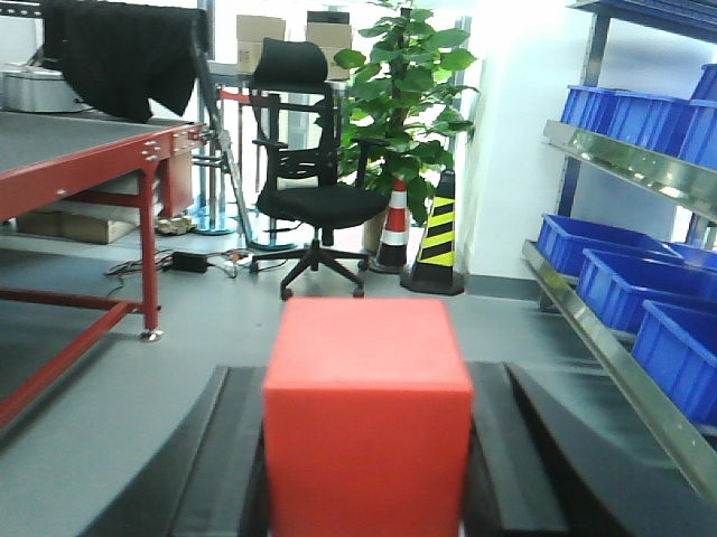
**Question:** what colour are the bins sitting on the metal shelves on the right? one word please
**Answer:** blue

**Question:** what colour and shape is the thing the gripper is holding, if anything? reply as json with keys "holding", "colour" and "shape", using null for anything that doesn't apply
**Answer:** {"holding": true, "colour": "red", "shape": "block"}

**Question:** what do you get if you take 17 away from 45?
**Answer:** 45 minus 17 is 28.

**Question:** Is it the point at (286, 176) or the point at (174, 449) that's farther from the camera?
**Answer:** the point at (286, 176)

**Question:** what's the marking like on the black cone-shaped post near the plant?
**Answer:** yellow and black diagonal stripes

